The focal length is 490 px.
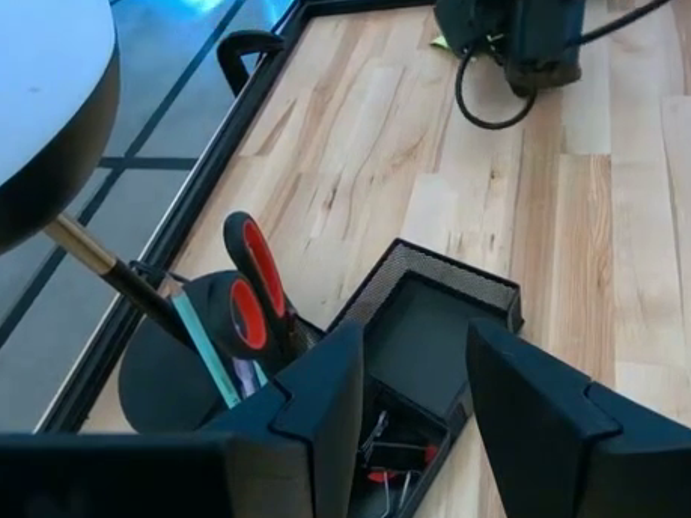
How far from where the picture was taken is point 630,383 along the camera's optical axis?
1.017 ft

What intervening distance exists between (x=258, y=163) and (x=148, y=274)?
0.569ft

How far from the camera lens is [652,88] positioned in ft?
1.51

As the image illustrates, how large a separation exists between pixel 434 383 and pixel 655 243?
20.5cm

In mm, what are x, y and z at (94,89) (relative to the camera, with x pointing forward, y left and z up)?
(190, 95, 65)

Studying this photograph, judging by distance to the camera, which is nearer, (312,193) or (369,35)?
(312,193)

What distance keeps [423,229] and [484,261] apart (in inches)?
2.53

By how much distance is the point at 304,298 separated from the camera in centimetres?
42.6

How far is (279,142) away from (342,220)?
0.16 m

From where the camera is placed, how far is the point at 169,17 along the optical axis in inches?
118.29

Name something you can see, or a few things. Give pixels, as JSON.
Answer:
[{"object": "light-green pen", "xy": [211, 360]}]

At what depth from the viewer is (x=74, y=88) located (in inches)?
7.25

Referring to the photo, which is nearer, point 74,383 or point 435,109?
point 74,383

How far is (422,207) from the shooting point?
0.45 m

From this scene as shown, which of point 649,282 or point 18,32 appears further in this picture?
point 649,282

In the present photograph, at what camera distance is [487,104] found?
0.51 metres

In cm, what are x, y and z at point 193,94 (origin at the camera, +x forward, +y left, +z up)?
(237.1, 72.4, 78.9)

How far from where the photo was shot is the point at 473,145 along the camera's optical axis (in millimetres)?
480
